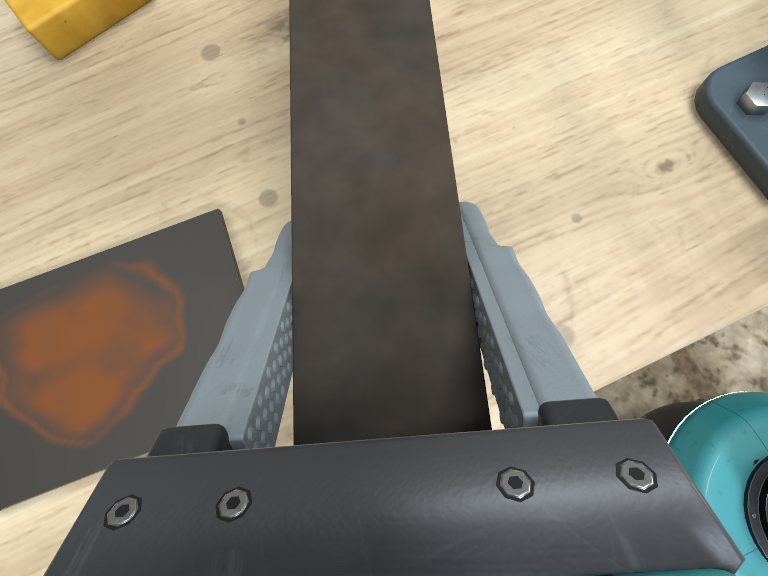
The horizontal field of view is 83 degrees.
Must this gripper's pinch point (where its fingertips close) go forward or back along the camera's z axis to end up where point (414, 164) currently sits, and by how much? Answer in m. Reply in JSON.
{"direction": "back", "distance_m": 0.036}

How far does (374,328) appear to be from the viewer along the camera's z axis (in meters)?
0.116

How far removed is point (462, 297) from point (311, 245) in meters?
0.046

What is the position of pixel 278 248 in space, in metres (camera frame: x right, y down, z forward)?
(-0.035, -0.013, 0.144)

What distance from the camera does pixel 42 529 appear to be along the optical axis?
21.9 centimetres

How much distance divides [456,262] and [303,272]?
0.142ft

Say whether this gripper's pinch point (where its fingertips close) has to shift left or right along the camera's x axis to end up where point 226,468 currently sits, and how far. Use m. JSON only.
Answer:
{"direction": "left", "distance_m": 0.022}

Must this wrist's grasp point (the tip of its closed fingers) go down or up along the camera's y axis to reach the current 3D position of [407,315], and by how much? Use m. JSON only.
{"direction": "down", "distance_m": 0.030}

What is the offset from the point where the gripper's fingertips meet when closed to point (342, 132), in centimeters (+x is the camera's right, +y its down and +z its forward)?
(-1.2, -2.7, -3.1)

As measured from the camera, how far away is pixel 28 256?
0.860ft

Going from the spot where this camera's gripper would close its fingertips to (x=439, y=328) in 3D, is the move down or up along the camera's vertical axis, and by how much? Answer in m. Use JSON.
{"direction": "down", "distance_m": 0.033}

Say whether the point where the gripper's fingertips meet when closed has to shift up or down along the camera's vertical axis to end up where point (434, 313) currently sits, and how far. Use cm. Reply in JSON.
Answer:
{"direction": "down", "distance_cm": 2.9}

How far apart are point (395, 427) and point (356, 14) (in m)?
0.138

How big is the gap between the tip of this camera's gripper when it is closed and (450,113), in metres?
0.141

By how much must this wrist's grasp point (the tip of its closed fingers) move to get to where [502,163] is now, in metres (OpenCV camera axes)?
(0.072, -0.052, 0.091)

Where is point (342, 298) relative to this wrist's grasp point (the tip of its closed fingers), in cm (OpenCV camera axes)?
(-1.1, 2.5, -4.7)

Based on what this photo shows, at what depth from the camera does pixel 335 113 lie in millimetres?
139

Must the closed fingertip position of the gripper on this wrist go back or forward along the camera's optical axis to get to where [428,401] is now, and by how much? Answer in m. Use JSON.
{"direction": "back", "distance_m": 0.057}

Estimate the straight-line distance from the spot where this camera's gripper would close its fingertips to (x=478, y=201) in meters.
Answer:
0.106

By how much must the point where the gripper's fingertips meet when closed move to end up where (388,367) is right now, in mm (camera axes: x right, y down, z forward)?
(2, 43, -54)
